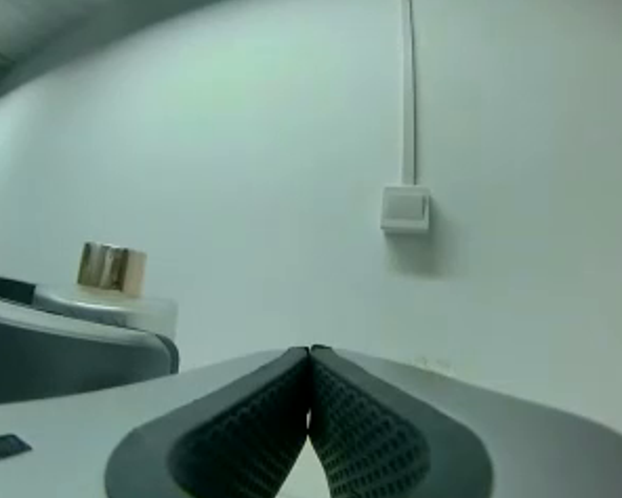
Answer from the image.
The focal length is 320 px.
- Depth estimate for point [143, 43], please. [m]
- About 1.130 m from the camera.
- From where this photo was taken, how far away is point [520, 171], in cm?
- The depth is 56.2 cm.
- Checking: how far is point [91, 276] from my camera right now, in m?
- Its depth is about 0.133 m.
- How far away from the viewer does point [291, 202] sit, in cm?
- I'd say 71.9 cm.
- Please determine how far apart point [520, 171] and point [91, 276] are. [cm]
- About 69.3 cm apart.
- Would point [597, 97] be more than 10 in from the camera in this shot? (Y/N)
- Y.
